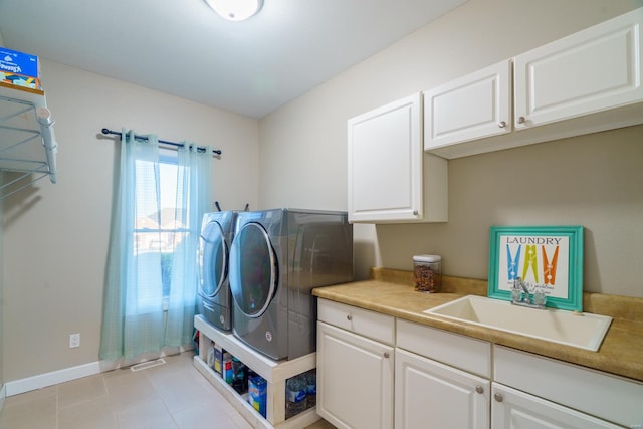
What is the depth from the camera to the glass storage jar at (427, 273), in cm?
176.6
